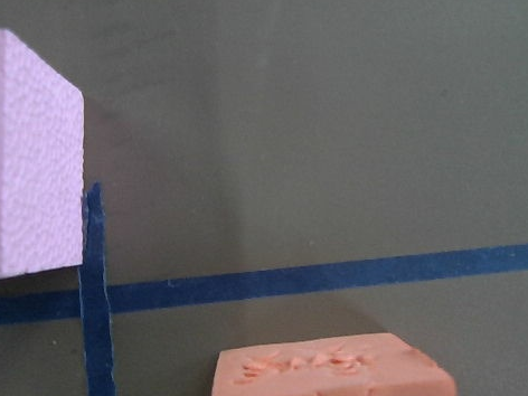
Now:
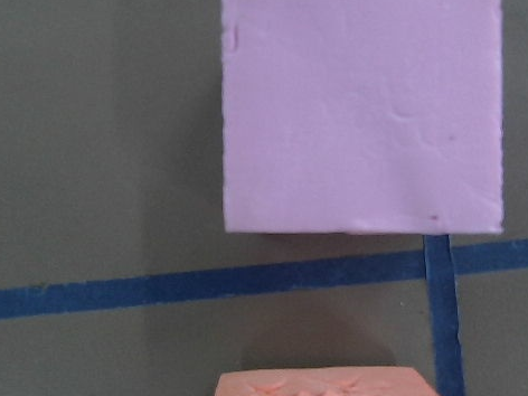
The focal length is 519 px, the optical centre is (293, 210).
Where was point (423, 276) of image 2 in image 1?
[78, 315]
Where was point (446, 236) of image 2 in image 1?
[100, 276]
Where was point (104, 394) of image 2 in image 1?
out of view
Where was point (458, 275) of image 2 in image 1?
[115, 313]
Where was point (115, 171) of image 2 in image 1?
out of view
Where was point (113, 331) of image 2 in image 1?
out of view
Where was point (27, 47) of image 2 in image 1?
out of view
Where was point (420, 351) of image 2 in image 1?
[73, 389]
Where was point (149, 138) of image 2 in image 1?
out of view
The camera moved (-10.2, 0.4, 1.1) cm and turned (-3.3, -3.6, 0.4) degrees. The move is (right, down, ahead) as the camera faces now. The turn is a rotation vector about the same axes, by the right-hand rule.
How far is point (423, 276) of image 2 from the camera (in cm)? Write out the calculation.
Match in image 1: (78, 315)
Lens distortion: small
Without the rotation = (78, 315) rotated by (3.3, 3.6, -0.4) degrees = (118, 283)
Parallax in x = 118 - 423 = -305 px
Pixels from centre = 118 - 293 = -175 px
Depth = (focal length × move right - pixels from centre × move ahead) / parallax = (519 × (-10.2) - (-175) × 1.1) / (-305) = (-5293.8 - (-192.5)) / (-305) = -5101.3 / (-305) = 16.7 cm
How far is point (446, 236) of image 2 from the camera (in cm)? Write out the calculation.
Match in image 1: (100, 276)
Lens distortion: small
Without the rotation = (100, 276) rotated by (3.3, 3.6, -0.4) degrees = (138, 246)
Parallax in x = 138 - 446 = -308 px
Pixels from centre = 138 - 293 = -155 px
Depth = (focal length × move right - pixels from centre × move ahead) / parallax = (519 × (-10.2) - (-155) × 1.1) / (-308) = (-5293.8 - (-170.5)) / (-308) = -5123.3 / (-308) = 16.6 cm
